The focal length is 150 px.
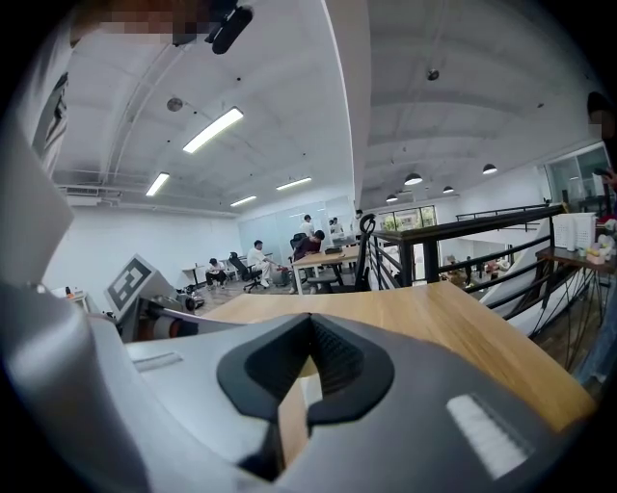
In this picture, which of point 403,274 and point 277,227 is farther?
point 277,227

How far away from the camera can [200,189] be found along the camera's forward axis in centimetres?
449.9

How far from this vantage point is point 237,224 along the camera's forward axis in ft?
21.216

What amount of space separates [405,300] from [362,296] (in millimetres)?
188

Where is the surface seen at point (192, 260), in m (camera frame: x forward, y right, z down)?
(4.329, -4.316, 0.633)

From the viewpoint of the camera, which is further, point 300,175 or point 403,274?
point 300,175

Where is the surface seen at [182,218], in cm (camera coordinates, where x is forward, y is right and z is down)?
(426.2, -477.7, -91.2)

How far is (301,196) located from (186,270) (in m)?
4.892

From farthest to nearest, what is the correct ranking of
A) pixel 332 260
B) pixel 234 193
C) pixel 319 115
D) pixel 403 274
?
1. pixel 234 193
2. pixel 319 115
3. pixel 332 260
4. pixel 403 274

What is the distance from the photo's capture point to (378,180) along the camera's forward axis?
5.835m

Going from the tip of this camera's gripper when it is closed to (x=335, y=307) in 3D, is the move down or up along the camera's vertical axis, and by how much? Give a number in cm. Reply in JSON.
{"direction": "down", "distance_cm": 21.3}

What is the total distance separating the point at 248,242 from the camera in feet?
19.945

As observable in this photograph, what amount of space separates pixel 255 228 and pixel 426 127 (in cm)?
683.8

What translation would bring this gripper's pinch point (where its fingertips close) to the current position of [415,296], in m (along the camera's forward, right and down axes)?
(0.393, 0.420, 0.163)

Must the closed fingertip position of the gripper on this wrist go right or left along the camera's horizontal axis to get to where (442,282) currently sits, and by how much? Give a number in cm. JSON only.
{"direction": "right", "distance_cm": 60.3}

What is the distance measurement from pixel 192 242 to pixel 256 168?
354.3 centimetres

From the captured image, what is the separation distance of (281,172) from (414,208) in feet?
18.891

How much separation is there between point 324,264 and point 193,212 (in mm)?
5547

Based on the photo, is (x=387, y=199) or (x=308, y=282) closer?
(x=308, y=282)

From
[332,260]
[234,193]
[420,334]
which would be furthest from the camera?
[234,193]

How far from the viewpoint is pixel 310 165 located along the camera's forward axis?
4.588m

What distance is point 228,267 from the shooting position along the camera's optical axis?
17.882 feet

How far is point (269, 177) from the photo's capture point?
4.979 metres

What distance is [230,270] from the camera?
5491mm

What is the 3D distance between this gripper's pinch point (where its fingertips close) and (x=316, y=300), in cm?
60.2

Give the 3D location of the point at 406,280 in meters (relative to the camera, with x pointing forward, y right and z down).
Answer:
(0.683, 0.496, 0.201)

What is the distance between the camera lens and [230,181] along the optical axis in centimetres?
465.3
